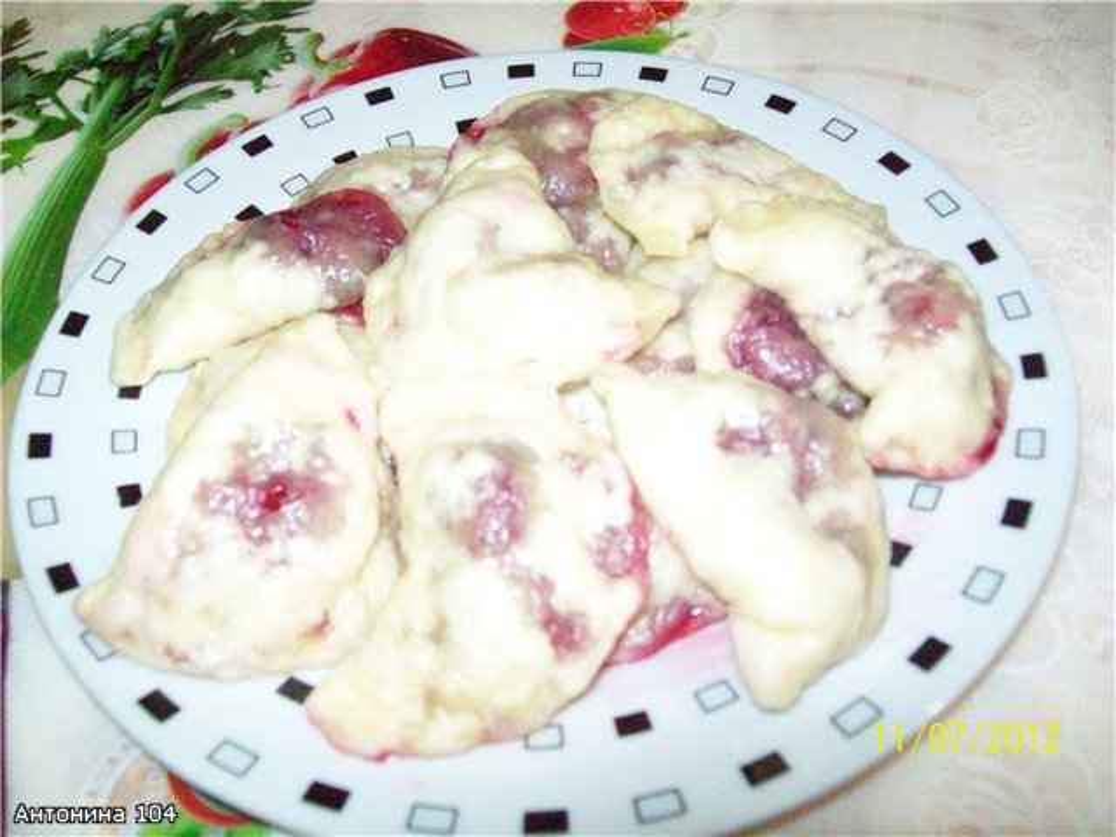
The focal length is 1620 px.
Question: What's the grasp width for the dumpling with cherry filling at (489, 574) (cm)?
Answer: 5.2

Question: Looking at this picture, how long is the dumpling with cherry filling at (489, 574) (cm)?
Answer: 8.3

